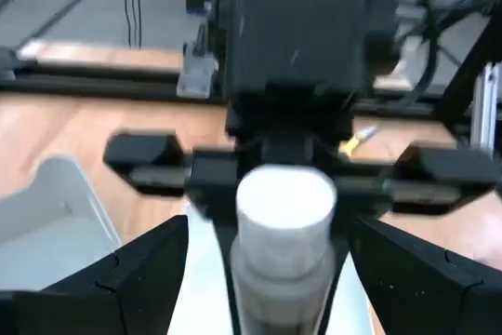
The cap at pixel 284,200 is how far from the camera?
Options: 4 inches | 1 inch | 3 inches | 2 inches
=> 4 inches
